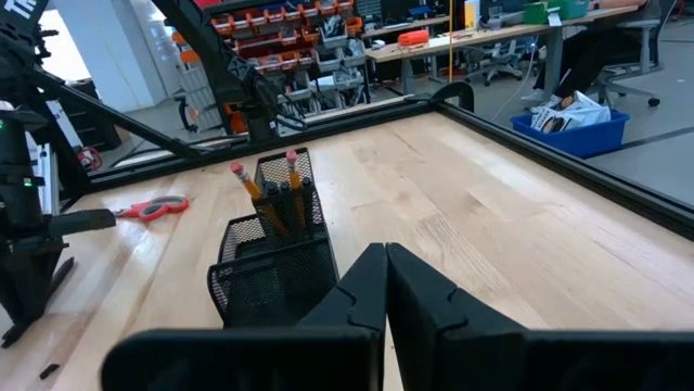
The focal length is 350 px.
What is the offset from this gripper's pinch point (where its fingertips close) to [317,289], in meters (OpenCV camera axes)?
(-0.039, 0.065, 0.209)

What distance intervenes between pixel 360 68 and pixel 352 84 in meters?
0.105

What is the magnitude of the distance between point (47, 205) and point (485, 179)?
674mm

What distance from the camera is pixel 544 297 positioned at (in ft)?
0.898

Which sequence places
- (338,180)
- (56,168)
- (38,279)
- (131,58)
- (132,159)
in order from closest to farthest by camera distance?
(38,279)
(338,180)
(56,168)
(132,159)
(131,58)

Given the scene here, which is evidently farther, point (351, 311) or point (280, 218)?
point (280, 218)

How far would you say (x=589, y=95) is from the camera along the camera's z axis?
2.519 metres

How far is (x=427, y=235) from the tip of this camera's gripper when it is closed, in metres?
0.270

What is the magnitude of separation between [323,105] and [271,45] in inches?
18.41

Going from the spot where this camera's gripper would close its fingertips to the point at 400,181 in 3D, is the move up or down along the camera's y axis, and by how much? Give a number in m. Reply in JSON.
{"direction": "up", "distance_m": 0.039}

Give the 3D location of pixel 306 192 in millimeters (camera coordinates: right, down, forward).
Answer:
(-34, -3, 286)

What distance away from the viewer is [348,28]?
2.075 meters

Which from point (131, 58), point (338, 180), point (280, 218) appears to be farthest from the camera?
point (131, 58)

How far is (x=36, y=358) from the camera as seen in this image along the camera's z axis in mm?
308

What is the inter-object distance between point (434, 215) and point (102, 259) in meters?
0.413

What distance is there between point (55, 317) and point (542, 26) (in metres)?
2.612

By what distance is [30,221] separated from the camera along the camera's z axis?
349 mm

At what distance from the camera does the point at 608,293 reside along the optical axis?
26.5 cm

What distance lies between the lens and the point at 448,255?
33.4 centimetres

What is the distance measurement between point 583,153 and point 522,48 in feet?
6.575

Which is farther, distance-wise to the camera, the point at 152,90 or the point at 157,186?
the point at 152,90

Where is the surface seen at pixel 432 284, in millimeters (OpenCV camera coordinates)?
(18, 19, 75)

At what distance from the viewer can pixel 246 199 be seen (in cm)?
52.0

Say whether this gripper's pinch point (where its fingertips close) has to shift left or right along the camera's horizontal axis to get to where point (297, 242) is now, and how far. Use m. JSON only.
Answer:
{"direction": "left", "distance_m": 0.056}

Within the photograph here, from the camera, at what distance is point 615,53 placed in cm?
230.4

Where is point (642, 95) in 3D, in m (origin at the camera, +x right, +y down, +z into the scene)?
(2.188, -0.756, 2.581)

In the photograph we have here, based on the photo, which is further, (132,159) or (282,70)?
(282,70)
